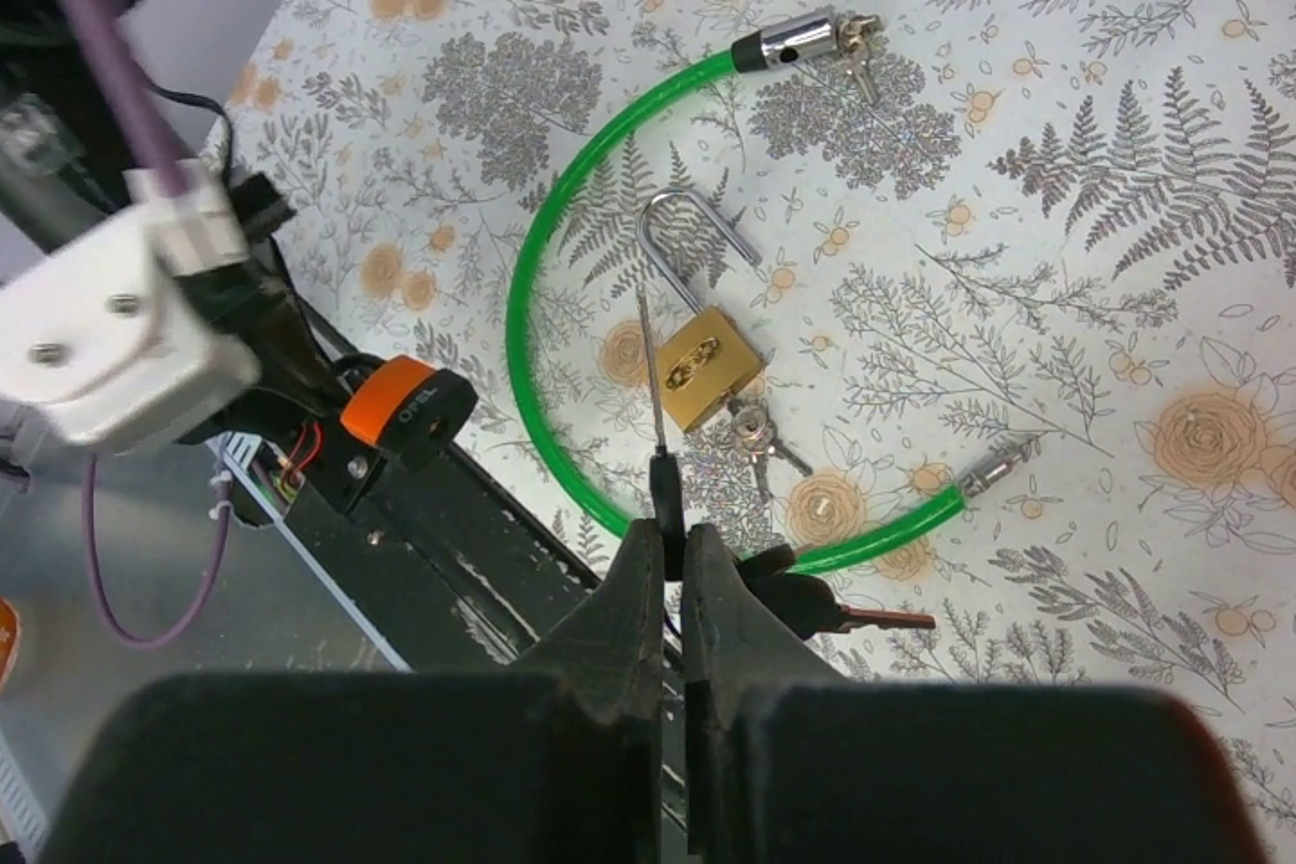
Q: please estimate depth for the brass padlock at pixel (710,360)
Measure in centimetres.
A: That's 41.9 centimetres.
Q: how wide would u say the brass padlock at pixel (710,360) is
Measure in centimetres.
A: About 5.4 centimetres.
